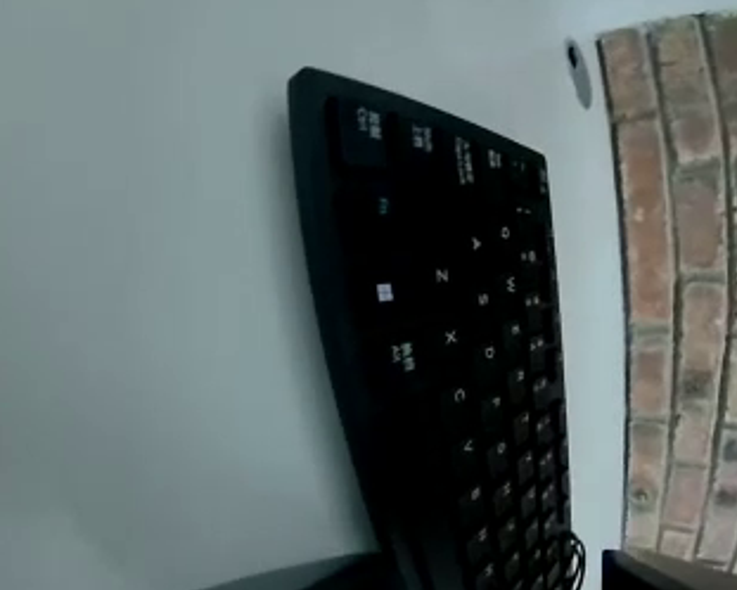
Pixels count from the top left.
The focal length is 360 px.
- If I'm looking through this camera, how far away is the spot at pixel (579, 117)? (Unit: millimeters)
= 317
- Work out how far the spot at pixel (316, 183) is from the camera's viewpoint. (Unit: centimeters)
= 10.6
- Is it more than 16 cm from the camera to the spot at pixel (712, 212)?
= Yes.
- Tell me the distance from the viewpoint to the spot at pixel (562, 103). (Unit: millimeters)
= 289
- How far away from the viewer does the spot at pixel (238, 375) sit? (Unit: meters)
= 0.104
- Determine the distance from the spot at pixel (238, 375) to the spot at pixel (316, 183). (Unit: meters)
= 0.056
